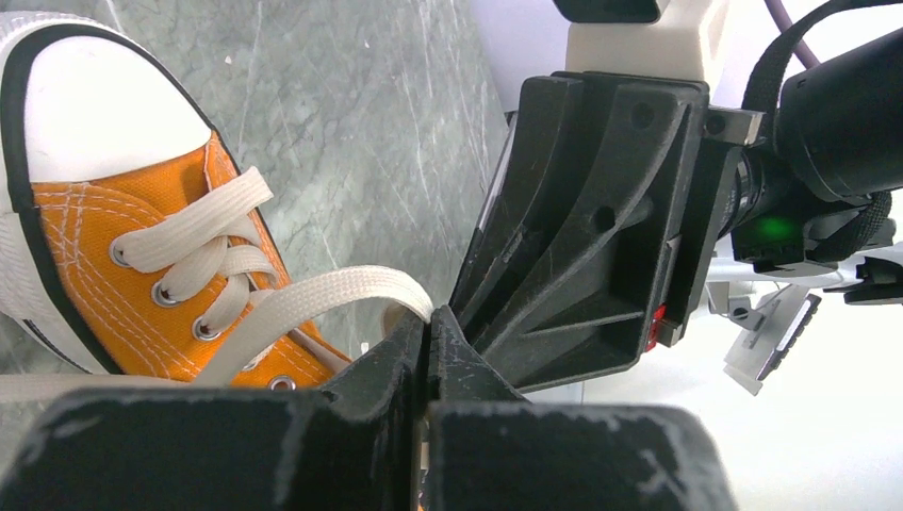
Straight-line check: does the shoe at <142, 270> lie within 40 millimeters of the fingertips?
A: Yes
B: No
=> B
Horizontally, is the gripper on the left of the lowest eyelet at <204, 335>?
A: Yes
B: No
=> B
